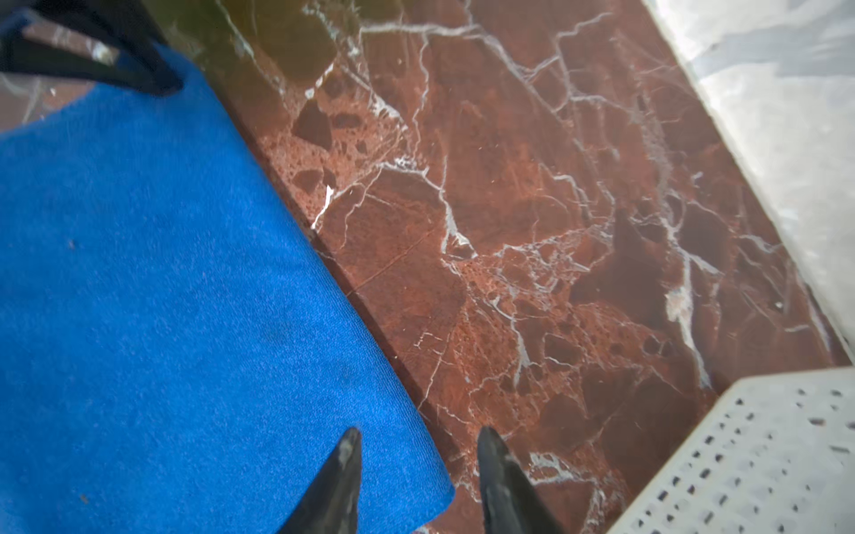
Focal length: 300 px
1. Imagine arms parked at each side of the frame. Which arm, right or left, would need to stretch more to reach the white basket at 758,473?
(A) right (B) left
(B) left
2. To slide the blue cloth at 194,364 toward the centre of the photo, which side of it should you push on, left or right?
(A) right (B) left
(B) left
